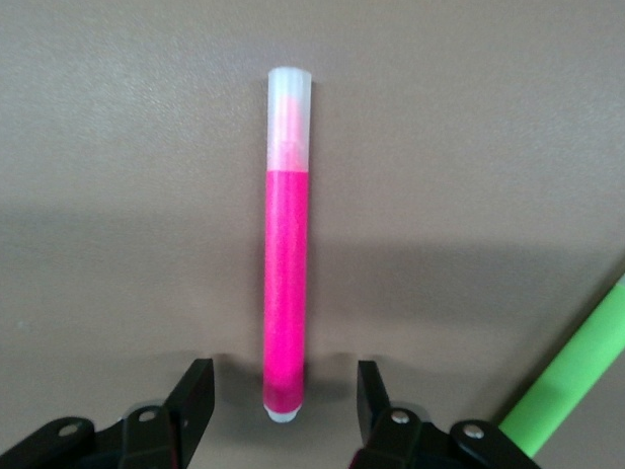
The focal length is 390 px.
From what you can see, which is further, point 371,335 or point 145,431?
point 371,335

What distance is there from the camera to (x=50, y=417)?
0.541 feet

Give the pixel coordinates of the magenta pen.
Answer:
(287, 279)

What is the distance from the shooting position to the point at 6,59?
14.7 cm

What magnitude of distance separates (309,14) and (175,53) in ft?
0.170

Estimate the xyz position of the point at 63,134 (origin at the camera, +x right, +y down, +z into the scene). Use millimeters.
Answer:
(-96, -39, 150)

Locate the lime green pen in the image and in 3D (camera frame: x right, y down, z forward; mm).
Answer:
(575, 375), at (103, 55, 151)

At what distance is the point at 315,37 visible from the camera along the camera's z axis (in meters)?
0.145

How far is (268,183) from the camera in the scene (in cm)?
14.3

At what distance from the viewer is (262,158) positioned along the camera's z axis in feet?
0.495

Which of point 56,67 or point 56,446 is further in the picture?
point 56,67

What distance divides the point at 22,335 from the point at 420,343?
0.164 m

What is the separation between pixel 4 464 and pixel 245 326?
82 mm

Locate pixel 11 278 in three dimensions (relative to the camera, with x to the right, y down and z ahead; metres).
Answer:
(-0.122, 0.018, 0.157)

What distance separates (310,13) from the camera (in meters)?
0.144

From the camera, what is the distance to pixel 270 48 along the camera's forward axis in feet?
0.479

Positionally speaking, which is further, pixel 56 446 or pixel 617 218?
pixel 617 218

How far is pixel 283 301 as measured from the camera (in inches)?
5.63

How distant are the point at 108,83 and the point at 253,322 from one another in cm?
10.8
